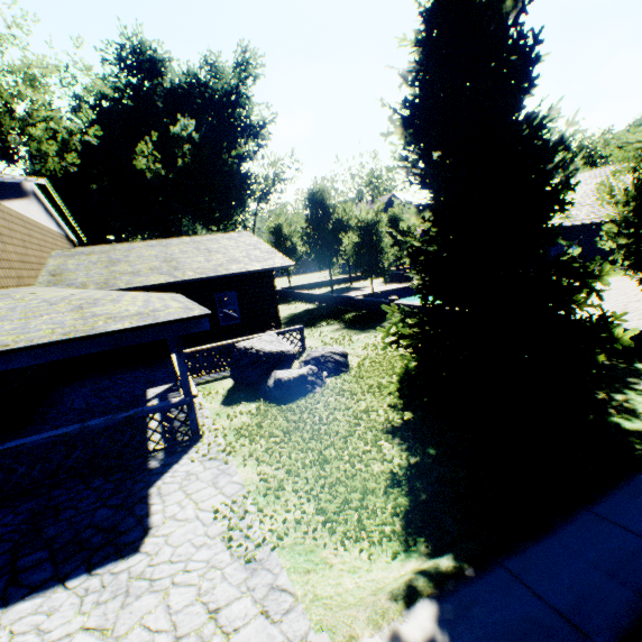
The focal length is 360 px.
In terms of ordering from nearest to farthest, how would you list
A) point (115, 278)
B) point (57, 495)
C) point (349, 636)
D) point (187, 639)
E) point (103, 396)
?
point (349, 636)
point (187, 639)
point (57, 495)
point (103, 396)
point (115, 278)

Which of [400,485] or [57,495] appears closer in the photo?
[400,485]

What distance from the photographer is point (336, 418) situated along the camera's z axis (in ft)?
27.7

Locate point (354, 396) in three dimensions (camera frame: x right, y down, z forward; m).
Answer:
(0.89, 2.05, 9.66)

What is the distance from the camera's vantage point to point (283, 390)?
9955mm

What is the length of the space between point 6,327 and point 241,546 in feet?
20.7

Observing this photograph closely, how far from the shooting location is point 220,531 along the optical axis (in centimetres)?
533

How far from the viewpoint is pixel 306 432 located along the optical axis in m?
7.94

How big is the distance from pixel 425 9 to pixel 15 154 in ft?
135

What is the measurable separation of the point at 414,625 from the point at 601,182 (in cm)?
1268

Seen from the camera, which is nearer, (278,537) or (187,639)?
(187,639)

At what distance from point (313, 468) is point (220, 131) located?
180ft

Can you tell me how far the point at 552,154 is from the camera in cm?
701

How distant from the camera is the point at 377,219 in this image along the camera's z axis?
22.3 metres

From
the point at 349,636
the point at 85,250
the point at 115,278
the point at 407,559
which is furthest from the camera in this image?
the point at 85,250

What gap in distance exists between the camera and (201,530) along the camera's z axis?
5.40 m

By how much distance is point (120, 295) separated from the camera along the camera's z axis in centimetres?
1125

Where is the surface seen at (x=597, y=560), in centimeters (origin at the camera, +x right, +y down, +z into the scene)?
(315, 273, 409)

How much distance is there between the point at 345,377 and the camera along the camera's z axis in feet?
36.7

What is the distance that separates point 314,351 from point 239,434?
200 inches

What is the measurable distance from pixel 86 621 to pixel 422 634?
12.7 feet

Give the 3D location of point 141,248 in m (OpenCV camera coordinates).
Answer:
(-9.65, -3.87, 19.27)

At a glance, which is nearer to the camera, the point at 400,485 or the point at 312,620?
the point at 312,620
